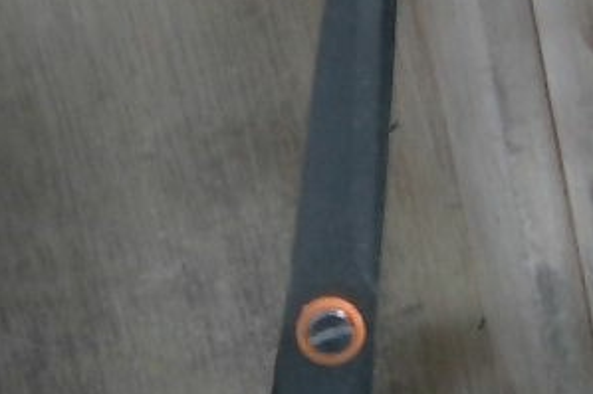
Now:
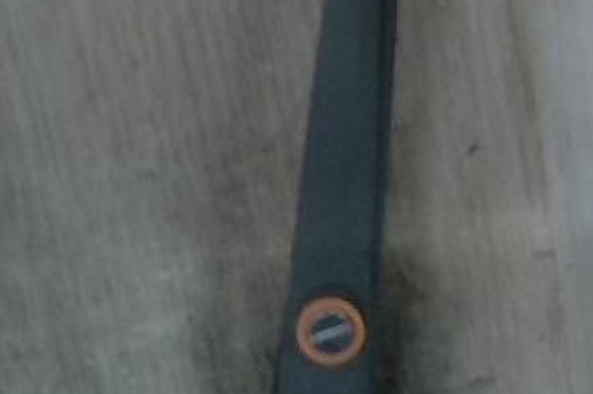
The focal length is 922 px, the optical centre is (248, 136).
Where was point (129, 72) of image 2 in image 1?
[130, 77]
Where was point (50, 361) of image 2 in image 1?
[76, 306]
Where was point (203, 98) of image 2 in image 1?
[186, 95]
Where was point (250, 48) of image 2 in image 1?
[221, 56]
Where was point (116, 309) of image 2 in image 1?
[125, 262]
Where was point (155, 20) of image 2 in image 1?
[148, 38]
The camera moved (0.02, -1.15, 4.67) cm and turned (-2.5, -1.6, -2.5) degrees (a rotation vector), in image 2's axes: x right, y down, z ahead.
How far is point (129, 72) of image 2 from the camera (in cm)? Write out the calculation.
Same point in image 1: (130, 77)
Lens distortion: small
Corrected for the turn = (130, 77) rotated by (2.5, 1.6, 2.5) degrees = (159, 32)
Shift in y = 32 - 72 = -40 px
Pixels from centre = 32 - 136 = -104 px
Depth = (focal length · move down - pixels from centre · move ahead) / shift = (922 · (-1.15) - (-104) · 4.67) / (-40) = (-1060.3 - (-485.68)) / (-40) = -574.62 / (-40) = 14.4 cm
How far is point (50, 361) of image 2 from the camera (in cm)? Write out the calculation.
Same point in image 1: (76, 306)
Lens distortion: small
Corrected for the turn = (76, 306) rotated by (2.5, 1.6, 2.5) degrees = (97, 257)
Shift in y = 257 - 361 = -104 px
Pixels from centre = 257 - 136 = 121 px
Depth = (focal length · move down - pixels from centre · move ahead) / shift = (922 · (-1.15) - 121 · 4.67) / (-104) = (-1060.3 - 565.07) / (-104) = -1625.37 / (-104) = 15.6 cm
